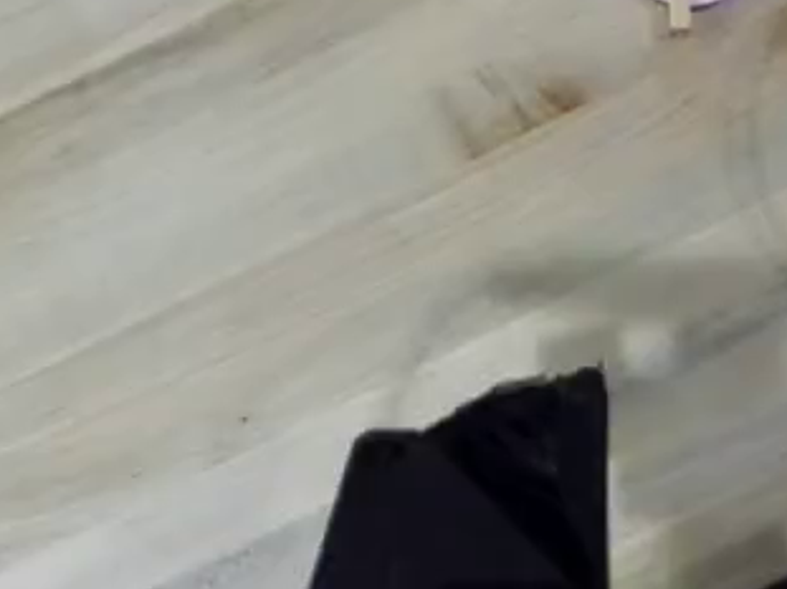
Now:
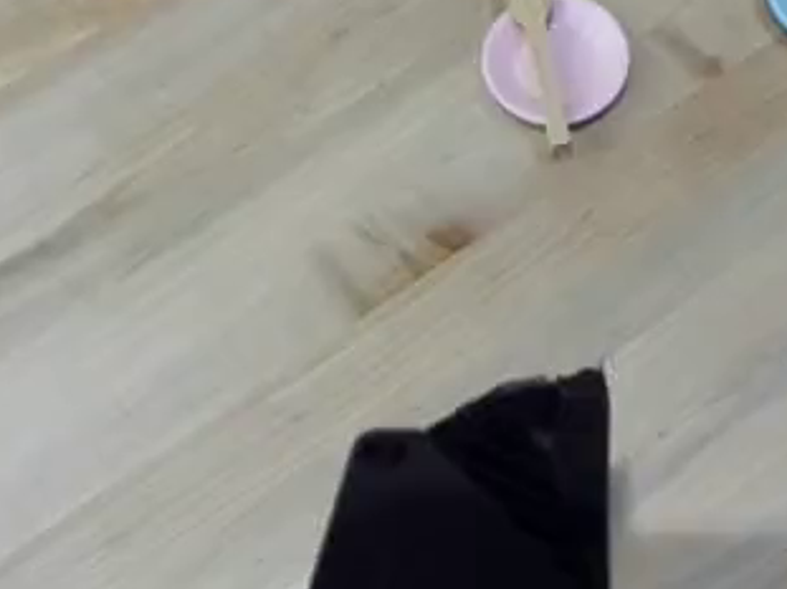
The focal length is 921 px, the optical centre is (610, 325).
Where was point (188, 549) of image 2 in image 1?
[303, 337]
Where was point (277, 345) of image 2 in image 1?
[393, 171]
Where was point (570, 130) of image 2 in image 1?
[692, 11]
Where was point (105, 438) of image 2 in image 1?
[236, 228]
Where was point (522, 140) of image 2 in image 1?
[644, 11]
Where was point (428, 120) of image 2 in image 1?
out of view
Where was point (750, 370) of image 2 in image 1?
out of view
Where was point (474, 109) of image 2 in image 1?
out of view
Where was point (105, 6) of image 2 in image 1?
out of view
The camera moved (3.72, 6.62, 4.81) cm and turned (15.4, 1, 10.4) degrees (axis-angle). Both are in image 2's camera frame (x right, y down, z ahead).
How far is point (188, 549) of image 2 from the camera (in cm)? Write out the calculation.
Match in image 1: (303, 337)
Lens distortion: small
With the camera's turn undone = (303, 337) rotated by (-15.4, -1, -10.4) degrees = (300, 652)
Parallax in x = 300 - 188 = 112 px
Pixels from centre = 300 - 610 = -310 px
Depth = (focal length * move right - pixels from centre * move ahead) / parallax = (921 * 3.72 - (-310) * 4.81) / 112 = (3426.12 - (-1491.1)) / 112 = 4917.22 / 112 = 43.9 cm
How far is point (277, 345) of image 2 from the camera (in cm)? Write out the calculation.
Match in image 1: (393, 171)
Lens distortion: small
With the camera's turn undone = (393, 171) rotated by (-15.4, -1, -10.4) degrees = (375, 462)
Parallax in y = 462 - 345 = 117 px
Pixels from centre = 462 - 325 = 137 px
Depth = (focal length * move down - pixels from centre * move ahead) / parallax = (921 * 6.62 - 137 * 4.81) / 117 = (6097.02 - 658.97) / 117 = 5438.05 / 117 = 46.5 cm
